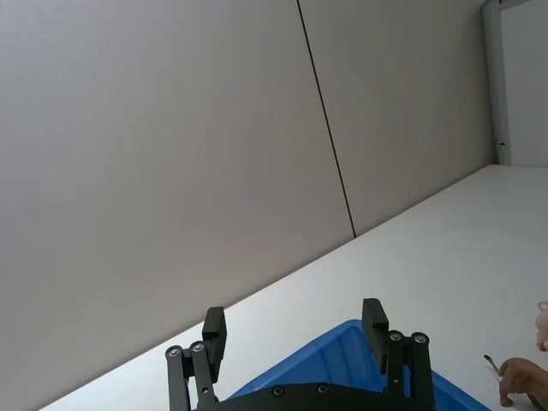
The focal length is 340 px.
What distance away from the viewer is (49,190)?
0.430m

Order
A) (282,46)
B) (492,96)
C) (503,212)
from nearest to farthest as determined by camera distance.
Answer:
1. (282,46)
2. (503,212)
3. (492,96)

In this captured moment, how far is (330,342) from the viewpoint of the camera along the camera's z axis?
32.1 cm

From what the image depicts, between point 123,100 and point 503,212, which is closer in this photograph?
point 123,100

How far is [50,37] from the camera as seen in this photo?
0.408m

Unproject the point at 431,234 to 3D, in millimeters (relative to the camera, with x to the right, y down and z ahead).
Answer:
(273, 59, 586)

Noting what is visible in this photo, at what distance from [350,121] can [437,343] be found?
0.392 metres

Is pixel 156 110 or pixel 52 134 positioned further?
pixel 156 110

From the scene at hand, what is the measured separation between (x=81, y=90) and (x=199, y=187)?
20.0 cm

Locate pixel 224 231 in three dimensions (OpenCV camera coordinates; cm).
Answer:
(-8.1, 5.0, 54.1)

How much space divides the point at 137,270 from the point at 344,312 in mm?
300

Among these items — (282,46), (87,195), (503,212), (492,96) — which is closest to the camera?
(87,195)

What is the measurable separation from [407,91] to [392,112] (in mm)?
55

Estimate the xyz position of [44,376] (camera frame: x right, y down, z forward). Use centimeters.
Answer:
(-30.8, 23.5, 44.7)

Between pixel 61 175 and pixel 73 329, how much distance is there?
209 millimetres

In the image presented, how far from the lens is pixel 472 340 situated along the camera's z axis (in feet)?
1.186

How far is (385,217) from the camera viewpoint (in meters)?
0.688

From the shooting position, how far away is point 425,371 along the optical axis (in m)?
0.138

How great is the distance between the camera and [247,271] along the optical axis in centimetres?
57.0

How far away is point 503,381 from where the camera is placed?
285 mm

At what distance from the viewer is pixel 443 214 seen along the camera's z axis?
2.093 ft

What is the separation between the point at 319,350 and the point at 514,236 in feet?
1.276
